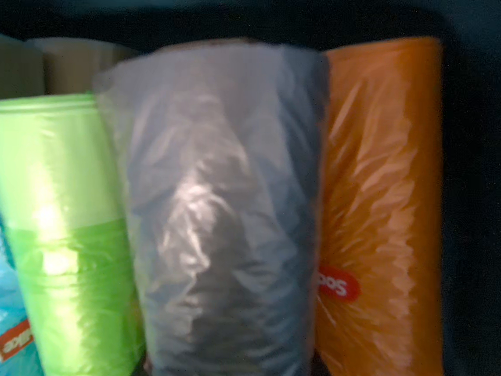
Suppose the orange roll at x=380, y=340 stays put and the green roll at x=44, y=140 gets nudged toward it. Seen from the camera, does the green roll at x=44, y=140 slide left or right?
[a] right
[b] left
a
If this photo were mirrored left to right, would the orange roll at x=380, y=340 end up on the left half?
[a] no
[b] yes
b
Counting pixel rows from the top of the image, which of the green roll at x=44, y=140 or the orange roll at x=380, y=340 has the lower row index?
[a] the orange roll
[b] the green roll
b
